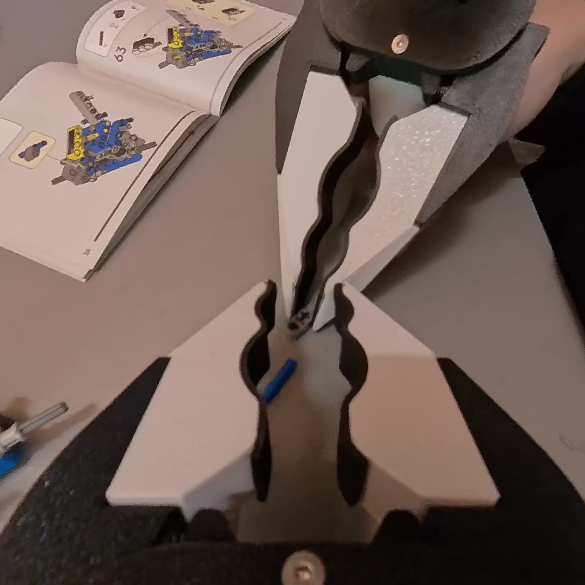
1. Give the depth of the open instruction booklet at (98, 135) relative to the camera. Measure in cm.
about 21.5 cm
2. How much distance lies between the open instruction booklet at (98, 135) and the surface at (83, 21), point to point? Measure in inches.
about 5.4 in
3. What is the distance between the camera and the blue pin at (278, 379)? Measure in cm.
about 15.9 cm
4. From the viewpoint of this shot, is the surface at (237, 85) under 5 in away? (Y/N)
N
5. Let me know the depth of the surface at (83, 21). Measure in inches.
about 11.4 in
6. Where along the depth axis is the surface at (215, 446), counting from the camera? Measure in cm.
about 7.0 cm
